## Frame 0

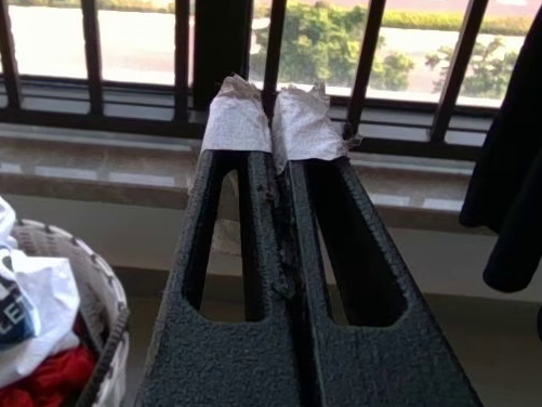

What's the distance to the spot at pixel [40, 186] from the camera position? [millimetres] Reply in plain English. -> 1021 millimeters or so.
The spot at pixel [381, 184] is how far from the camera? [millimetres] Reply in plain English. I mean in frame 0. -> I'd say 1052 millimeters.
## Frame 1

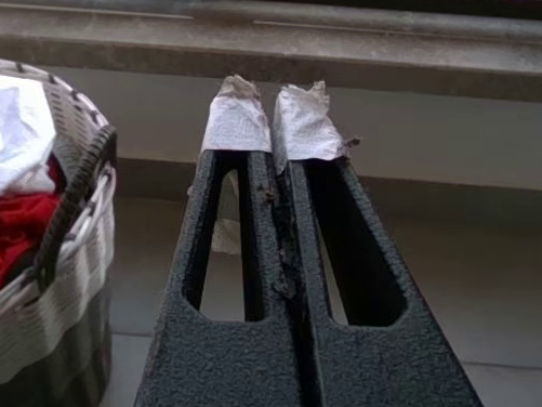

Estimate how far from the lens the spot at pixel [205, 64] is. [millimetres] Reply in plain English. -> Estimated at 855 millimeters.
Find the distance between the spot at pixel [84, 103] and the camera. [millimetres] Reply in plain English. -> About 652 millimeters from the camera.
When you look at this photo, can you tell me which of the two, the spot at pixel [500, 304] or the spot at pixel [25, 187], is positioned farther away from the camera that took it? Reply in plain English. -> Probably the spot at pixel [500, 304].
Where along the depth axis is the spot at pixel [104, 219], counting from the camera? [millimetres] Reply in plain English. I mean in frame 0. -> Around 1083 millimeters.
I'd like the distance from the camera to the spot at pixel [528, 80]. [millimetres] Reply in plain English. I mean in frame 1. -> About 862 millimeters from the camera.
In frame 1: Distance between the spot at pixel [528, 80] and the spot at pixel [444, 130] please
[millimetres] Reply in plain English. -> ~121 millimeters
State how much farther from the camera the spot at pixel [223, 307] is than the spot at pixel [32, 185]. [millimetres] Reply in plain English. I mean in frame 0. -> The spot at pixel [223, 307] is farther by 224 millimeters.
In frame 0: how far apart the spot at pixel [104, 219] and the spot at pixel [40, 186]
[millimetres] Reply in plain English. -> They're about 114 millimeters apart.
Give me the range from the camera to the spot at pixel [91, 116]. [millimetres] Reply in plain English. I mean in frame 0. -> The depth is 1029 millimeters.
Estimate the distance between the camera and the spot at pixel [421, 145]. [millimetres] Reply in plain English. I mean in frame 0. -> Around 1046 millimeters.
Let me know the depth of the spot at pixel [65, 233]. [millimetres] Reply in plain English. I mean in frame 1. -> That's 500 millimeters.
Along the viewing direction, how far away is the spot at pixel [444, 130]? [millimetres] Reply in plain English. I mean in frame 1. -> Around 936 millimeters.
